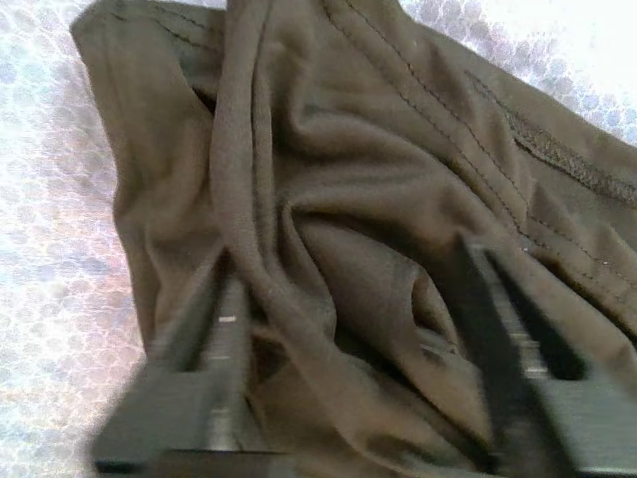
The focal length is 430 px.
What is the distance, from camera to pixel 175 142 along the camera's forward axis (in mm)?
127

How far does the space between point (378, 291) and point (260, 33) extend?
83mm

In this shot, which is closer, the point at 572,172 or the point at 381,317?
the point at 381,317

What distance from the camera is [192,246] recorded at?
0.409ft

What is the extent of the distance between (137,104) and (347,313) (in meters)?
0.09

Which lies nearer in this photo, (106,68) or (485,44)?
(106,68)

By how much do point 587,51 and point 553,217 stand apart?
0.310 ft

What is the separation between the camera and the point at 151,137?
125 millimetres

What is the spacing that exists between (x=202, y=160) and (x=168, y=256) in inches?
1.18

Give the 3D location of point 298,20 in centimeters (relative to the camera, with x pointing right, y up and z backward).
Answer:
(-0.6, 6.6, -12.8)

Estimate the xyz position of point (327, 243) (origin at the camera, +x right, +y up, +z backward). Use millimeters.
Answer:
(2, -1, -124)

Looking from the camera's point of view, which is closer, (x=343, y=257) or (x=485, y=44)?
(x=343, y=257)

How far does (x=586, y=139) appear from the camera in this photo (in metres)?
0.16

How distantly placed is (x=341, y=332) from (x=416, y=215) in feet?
0.14

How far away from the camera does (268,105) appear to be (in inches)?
4.92

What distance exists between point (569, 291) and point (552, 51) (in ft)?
0.36

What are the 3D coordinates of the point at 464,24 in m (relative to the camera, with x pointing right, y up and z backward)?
(0.062, 0.091, -0.179)

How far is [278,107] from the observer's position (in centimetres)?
12.9

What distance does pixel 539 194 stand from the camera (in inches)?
6.02

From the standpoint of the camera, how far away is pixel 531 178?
15.3 centimetres

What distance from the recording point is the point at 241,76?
0.397 feet
